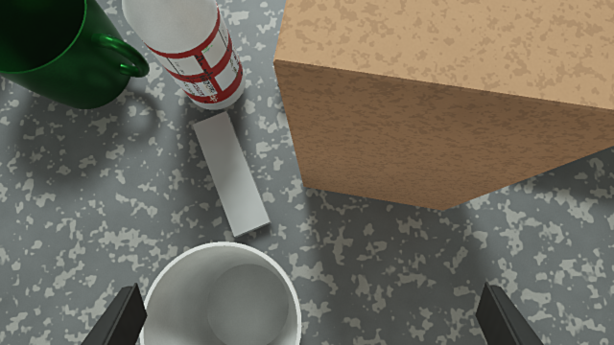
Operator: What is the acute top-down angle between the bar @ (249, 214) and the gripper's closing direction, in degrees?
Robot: 68°.
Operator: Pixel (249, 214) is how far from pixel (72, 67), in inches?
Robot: 6.7 inches.
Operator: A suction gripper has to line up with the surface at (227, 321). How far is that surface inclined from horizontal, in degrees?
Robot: 0°.
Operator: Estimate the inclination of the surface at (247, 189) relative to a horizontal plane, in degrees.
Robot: 0°.
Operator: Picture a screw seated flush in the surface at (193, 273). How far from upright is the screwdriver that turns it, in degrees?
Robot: 82°.
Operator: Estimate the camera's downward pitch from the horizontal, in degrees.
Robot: 78°.
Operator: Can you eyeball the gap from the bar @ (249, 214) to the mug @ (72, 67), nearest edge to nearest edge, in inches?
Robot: 2.2 inches.
